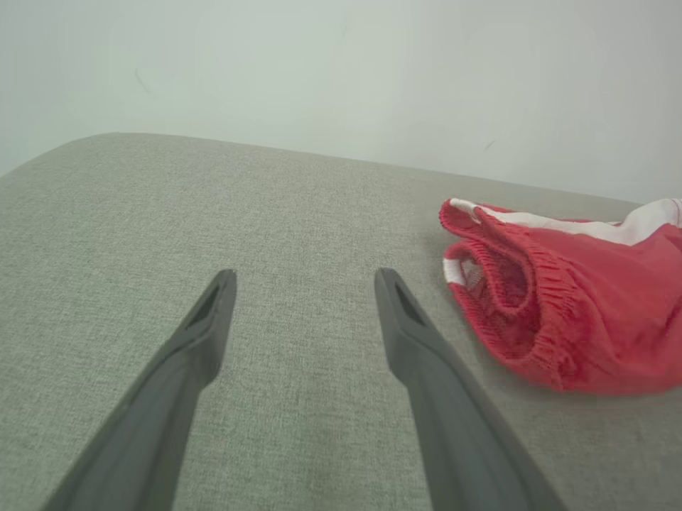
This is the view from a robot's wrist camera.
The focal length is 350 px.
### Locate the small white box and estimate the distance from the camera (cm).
This image doesn't seem to have a small white box in it.

### Quick check: how far is the spot at pixel x=262, y=252 from the spot at pixel x=430, y=297? Answer in a sentence.
Going straight from the spot at pixel x=262, y=252 to the spot at pixel x=430, y=297 covers 11.7 centimeters.

### Distance from camera: which is greater, the spot at pixel x=602, y=118 or the garment at pixel x=513, y=298? Answer in a sentence.
Between the spot at pixel x=602, y=118 and the garment at pixel x=513, y=298, the more distant from the lens is the spot at pixel x=602, y=118.

